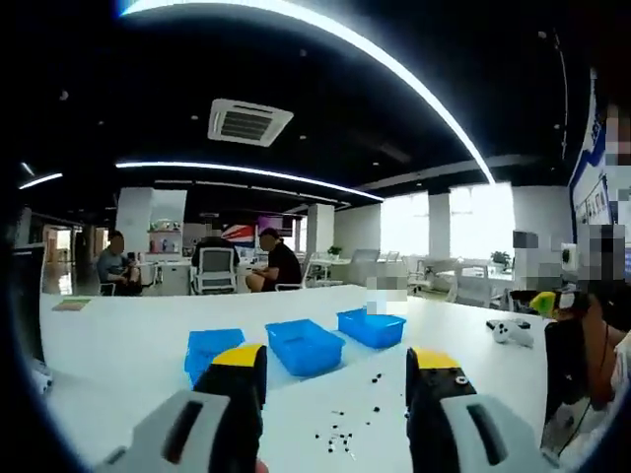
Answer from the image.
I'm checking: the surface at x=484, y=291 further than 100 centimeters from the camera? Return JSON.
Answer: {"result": true}
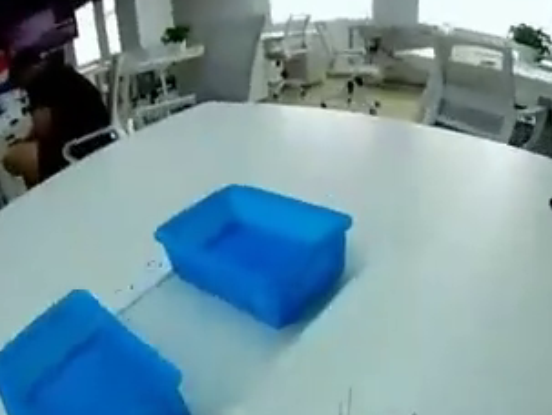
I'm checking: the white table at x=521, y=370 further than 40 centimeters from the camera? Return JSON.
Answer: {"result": false}
